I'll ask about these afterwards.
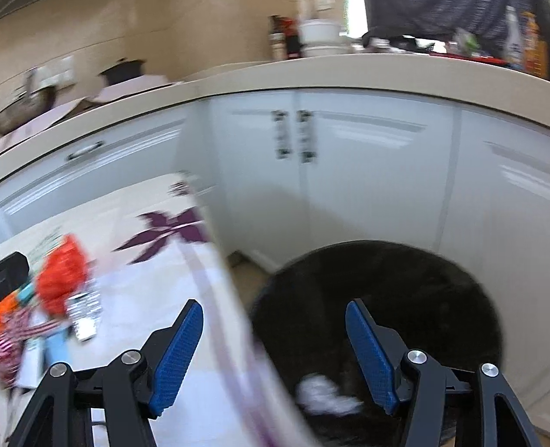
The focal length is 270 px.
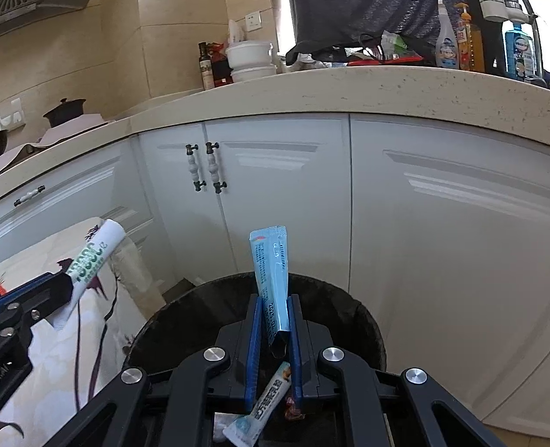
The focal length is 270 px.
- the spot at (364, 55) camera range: 72.5 cm.
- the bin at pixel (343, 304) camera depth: 28.5 cm.
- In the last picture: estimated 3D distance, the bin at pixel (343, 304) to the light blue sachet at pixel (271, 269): 18.4 cm.
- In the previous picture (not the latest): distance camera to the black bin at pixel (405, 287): 32.6 cm.
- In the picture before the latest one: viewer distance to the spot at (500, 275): 33.5 cm.
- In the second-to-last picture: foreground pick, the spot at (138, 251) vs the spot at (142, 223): The spot at (138, 251).
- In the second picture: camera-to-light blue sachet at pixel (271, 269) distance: 13.3 cm.
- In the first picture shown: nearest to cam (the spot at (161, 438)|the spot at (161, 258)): The spot at (161, 438).
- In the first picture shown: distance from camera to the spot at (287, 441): 9.8 cm.
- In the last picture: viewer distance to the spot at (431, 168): 29.8 cm.
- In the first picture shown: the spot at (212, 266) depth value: 22.3 cm.
